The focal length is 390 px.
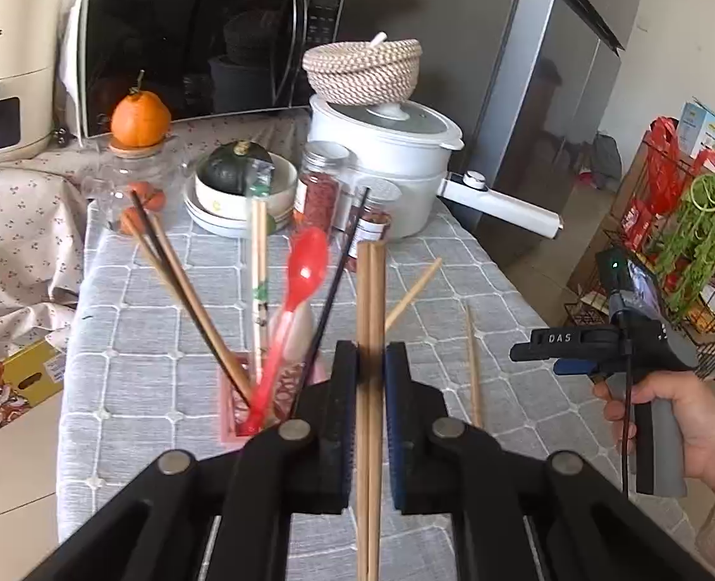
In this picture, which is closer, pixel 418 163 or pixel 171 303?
pixel 171 303

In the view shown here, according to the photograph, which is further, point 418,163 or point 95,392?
point 418,163

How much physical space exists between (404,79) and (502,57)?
0.826 feet

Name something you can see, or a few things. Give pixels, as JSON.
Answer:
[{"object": "pink holder", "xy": [240, 415]}]

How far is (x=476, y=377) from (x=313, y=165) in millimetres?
319

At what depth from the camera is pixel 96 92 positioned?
1.310ft

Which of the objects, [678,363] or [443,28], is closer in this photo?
[678,363]

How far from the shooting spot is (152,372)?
344mm

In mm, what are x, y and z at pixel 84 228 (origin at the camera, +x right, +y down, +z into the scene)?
(-436, -88, 502)

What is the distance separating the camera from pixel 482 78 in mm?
618

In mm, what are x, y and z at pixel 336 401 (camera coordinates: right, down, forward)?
(-5, 28, 95)

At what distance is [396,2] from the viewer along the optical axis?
2.191ft

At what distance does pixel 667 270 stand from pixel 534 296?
2.318 ft

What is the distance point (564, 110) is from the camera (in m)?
0.77

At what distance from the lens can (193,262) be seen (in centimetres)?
47.4

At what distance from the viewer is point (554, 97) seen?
683mm

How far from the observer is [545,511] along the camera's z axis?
0.06 meters

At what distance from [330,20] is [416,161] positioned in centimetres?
34.1
